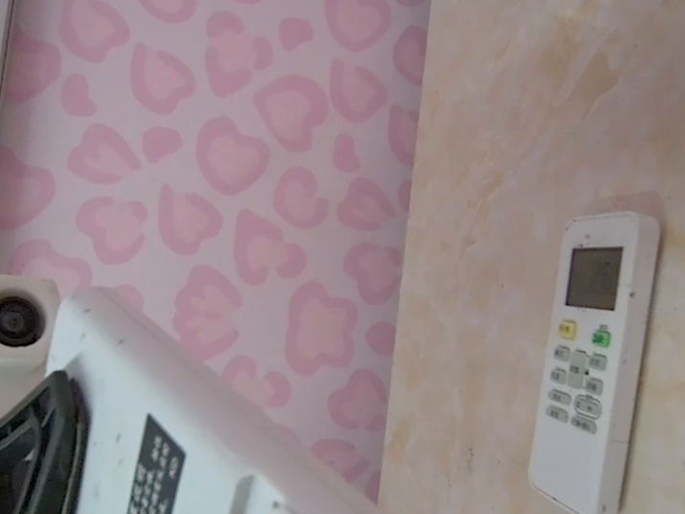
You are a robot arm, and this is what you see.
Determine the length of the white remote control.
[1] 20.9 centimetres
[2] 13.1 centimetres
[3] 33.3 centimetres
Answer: [2] 13.1 centimetres
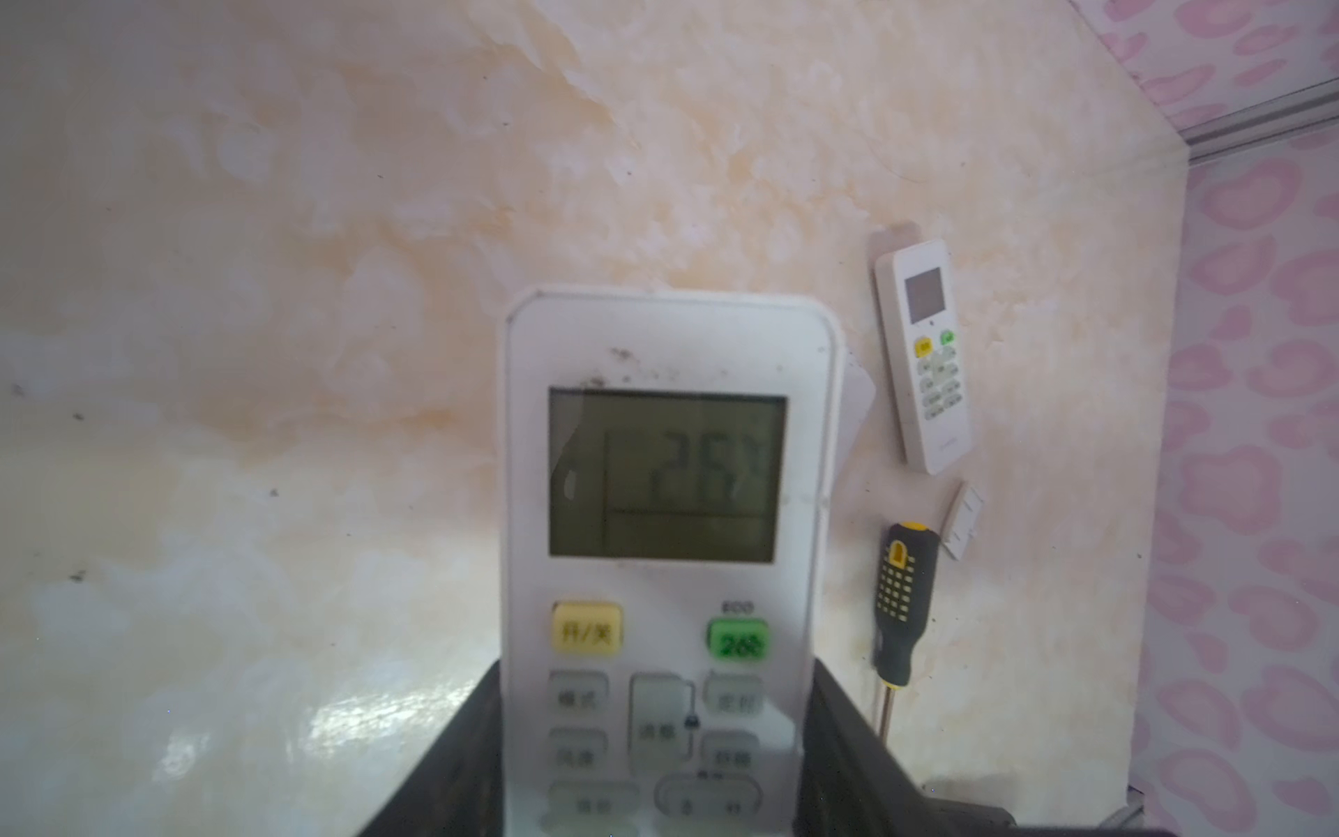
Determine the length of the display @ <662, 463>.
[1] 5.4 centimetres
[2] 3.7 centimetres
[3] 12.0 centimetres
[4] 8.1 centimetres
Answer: [2] 3.7 centimetres
